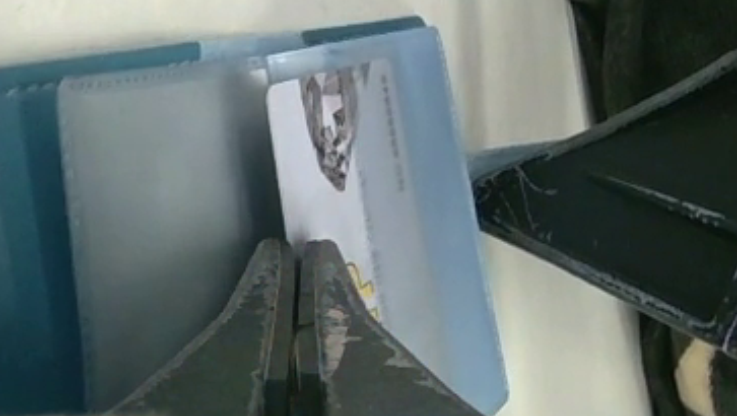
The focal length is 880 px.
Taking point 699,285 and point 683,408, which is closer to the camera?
point 699,285

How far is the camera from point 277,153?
0.15 m

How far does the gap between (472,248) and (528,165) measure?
26 mm

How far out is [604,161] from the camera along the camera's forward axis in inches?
8.49

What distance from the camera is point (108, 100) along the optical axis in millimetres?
128

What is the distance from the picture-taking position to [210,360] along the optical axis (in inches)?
3.64

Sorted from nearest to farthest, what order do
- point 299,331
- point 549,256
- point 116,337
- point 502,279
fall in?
point 299,331, point 116,337, point 549,256, point 502,279

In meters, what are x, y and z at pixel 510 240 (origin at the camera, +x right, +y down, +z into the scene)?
(0.036, 0.008, 0.227)

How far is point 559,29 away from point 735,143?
152 mm

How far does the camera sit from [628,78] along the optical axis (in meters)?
0.35

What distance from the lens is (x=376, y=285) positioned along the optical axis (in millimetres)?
185

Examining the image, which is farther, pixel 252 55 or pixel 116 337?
pixel 252 55

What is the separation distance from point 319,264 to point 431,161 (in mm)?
88

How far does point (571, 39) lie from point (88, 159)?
0.27 meters

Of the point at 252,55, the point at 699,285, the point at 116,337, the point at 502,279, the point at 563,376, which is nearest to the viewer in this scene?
the point at 116,337

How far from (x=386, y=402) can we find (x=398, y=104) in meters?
0.12

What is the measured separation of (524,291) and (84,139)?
0.602 feet

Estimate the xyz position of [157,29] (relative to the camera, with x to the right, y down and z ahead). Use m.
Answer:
(-0.036, -0.030, 0.145)

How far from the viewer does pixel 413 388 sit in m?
0.09

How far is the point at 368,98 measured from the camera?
0.609 feet

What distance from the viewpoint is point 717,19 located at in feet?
1.12

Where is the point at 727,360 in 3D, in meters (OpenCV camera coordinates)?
(0.140, 0.059, 0.357)

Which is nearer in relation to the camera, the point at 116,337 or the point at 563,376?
the point at 116,337
